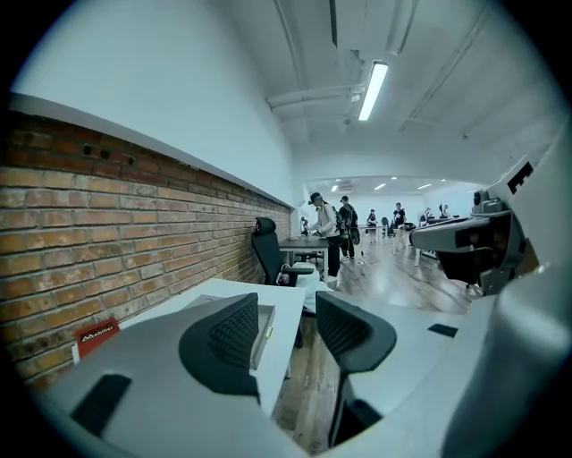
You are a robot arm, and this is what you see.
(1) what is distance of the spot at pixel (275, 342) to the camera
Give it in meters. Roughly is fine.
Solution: 0.31 meters
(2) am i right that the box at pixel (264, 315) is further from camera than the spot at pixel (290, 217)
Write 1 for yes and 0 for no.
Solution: 0
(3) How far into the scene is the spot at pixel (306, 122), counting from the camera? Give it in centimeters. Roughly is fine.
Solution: 229 centimeters
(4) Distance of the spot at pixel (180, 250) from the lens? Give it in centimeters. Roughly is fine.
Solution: 58 centimeters
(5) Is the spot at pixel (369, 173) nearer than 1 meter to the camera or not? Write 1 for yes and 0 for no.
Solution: 0
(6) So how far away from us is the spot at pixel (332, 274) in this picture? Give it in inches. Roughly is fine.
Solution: 88 inches
